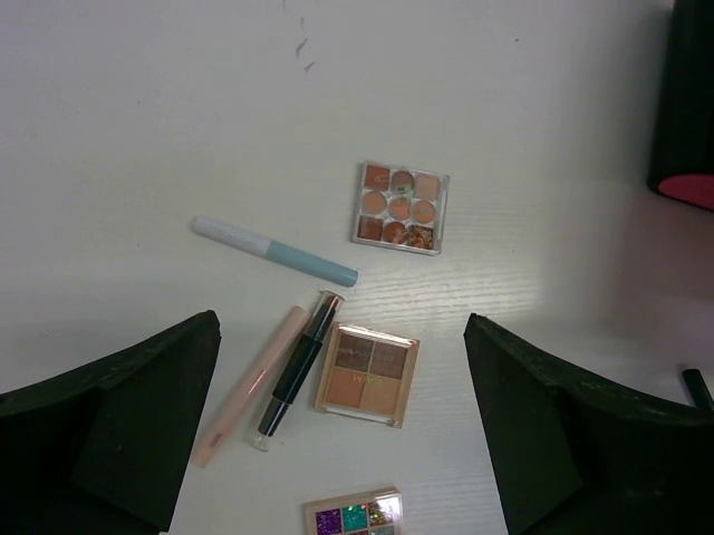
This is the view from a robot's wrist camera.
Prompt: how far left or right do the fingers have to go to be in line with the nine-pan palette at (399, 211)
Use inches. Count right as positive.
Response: 1.5

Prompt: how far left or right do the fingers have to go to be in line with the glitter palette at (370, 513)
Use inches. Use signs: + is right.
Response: 0.5

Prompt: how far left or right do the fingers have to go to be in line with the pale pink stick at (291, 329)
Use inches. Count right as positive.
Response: -1.7

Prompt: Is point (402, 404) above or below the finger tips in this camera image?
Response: below

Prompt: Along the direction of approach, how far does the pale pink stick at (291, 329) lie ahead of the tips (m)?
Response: 0.090

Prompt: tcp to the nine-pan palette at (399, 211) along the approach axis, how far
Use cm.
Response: 17.4

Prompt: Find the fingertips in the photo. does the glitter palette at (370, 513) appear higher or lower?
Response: lower

